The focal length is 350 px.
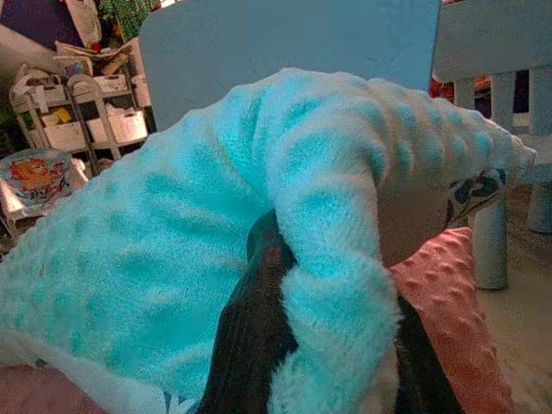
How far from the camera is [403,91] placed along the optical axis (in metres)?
0.136

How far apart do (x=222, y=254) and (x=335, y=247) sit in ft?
0.170

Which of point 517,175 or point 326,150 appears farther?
point 517,175

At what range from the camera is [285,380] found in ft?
0.186

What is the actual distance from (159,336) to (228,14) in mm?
401

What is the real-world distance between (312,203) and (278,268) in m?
0.014

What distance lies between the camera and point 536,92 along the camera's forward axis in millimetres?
935

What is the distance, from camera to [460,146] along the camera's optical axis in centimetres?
15.4

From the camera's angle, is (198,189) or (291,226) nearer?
(291,226)

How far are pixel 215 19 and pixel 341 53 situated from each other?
6.42 inches

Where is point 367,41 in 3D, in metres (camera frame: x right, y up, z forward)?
(0.089, 0.161, 0.343)

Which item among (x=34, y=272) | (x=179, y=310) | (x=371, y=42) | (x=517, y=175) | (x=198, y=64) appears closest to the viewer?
(x=179, y=310)

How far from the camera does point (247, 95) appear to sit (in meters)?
0.113

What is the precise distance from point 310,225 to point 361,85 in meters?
0.064

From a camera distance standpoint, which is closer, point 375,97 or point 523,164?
point 375,97

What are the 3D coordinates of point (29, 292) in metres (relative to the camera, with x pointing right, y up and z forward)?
(-0.107, -0.038, 0.151)

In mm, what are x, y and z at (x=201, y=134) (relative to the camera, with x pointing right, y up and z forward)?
(-25, 23, 117)

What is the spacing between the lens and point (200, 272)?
4.06 inches

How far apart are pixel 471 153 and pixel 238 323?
0.501ft

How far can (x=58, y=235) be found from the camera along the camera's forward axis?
145 millimetres

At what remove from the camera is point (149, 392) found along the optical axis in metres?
0.096

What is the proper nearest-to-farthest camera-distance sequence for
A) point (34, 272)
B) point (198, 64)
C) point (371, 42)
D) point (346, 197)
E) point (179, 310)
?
1. point (346, 197)
2. point (179, 310)
3. point (34, 272)
4. point (371, 42)
5. point (198, 64)

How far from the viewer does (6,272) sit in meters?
0.177
